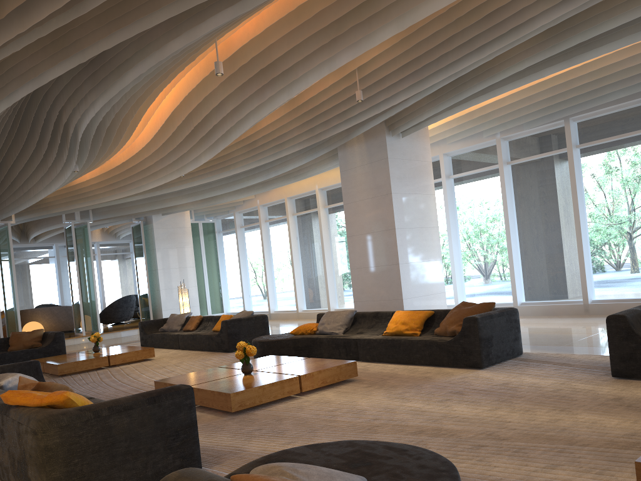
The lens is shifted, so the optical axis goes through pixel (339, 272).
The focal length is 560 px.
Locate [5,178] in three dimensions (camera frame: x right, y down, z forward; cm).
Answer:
(-739, -207, 1226)

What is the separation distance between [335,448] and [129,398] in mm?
1368

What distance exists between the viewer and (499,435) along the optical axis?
3715mm

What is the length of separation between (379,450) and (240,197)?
13090 mm

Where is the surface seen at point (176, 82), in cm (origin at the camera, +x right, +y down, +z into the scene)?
(-222, -259, 756)

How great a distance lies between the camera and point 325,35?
19.5 ft

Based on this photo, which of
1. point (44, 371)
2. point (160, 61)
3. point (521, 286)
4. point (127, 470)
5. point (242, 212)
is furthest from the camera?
point (242, 212)

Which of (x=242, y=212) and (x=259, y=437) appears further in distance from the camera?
(x=242, y=212)

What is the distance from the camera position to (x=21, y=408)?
134 inches

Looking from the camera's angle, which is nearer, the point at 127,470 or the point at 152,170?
the point at 127,470

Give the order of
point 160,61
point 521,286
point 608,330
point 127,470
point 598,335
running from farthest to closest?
point 521,286, point 598,335, point 160,61, point 608,330, point 127,470

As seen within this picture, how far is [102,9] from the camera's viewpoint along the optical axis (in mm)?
4957

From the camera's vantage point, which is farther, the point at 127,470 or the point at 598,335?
the point at 598,335

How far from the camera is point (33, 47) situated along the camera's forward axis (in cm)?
561

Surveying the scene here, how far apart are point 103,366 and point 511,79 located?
25.5ft

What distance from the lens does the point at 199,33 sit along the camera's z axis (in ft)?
16.7

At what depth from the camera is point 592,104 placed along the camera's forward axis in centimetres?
920

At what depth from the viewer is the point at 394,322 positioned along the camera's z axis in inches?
288

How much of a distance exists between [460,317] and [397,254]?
3.26 meters

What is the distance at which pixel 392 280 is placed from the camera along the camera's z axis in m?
9.88

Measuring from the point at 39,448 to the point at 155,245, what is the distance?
568 inches

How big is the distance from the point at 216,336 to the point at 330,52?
5638 millimetres

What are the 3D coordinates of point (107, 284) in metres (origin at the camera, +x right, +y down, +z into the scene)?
(-9.73, 0.48, 23.30)
